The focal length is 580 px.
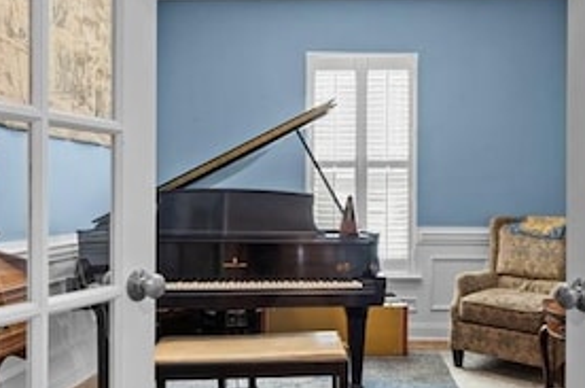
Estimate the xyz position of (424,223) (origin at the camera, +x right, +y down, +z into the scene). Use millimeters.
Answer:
(1092, 245, 4656)

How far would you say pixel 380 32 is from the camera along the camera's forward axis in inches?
185

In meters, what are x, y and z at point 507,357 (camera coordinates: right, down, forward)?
(1.37, 1.03, 3.55)

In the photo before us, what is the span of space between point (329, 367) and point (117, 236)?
1455mm

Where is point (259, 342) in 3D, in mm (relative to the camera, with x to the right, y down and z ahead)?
(-139, 680, 2676)

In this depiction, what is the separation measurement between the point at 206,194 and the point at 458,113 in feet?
7.83

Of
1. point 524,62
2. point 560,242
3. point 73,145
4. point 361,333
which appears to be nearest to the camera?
point 73,145

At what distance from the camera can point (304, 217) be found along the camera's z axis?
3.30 meters

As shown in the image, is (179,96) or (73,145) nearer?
(73,145)

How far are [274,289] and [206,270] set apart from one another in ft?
1.24

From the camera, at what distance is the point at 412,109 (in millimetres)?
4674

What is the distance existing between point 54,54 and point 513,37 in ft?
13.9

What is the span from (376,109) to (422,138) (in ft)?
1.47

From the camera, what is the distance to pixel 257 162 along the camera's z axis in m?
4.73

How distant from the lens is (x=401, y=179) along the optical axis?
4688 millimetres

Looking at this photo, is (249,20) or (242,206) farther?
(249,20)

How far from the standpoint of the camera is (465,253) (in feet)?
15.1

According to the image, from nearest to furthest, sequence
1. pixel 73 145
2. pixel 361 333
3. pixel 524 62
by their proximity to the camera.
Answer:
pixel 73 145 → pixel 361 333 → pixel 524 62

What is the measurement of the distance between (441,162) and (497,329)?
4.98 feet

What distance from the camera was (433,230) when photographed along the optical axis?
4.63m

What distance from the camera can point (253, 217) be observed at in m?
3.22

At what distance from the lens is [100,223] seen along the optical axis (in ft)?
3.92

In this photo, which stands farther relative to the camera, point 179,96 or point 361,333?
point 179,96
